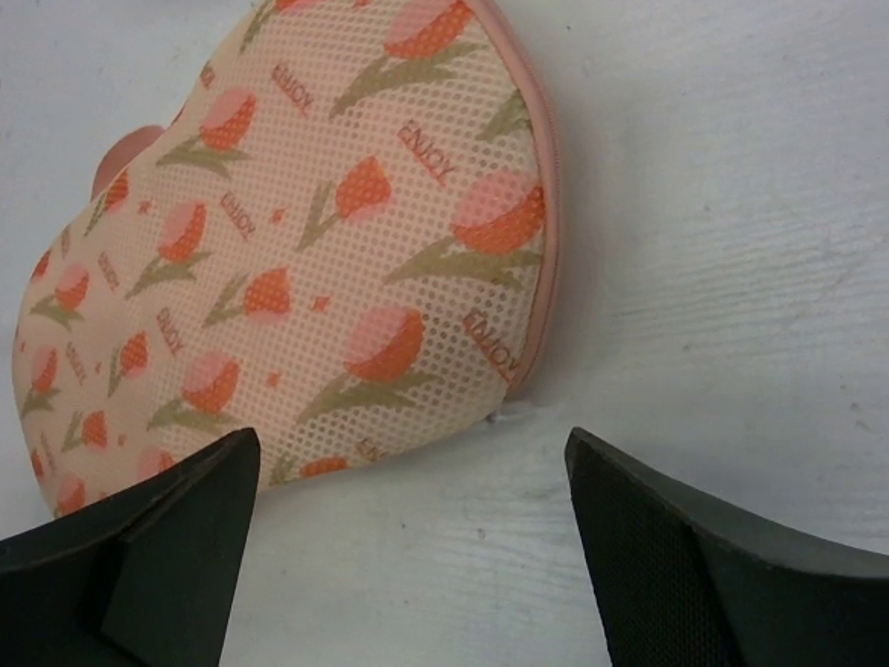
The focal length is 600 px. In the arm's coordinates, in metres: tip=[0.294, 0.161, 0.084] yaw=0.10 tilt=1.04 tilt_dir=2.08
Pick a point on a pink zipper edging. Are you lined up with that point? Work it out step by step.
Pink zipper edging: at (518, 64)
Going straight down, the gripper lands at: (474, 419)
Offset right in the image ≈ 0.018 m
Offset up in the image ≈ 0.099 m
Image right, in the arm's axes = (cos(yaw), sin(yaw)) = (cos(0.10), sin(0.10)) = (0.995, 0.100)
Image up, in the arm's axes = (-sin(yaw), cos(yaw)) = (-0.100, 0.995)
Move = offset right * image right + offset up * image up = 0.018 * (0.995, 0.100) + 0.099 * (-0.100, 0.995) = (0.008, 0.100) m
Target = tip + move = (0.294, 0.161) + (0.008, 0.100) = (0.302, 0.261) m
Distance to move = sqrt(0.008^2 + 0.100^2) = 0.100 m
Lined up (within 0.02 m)? 0.100 >= 0.02, so no
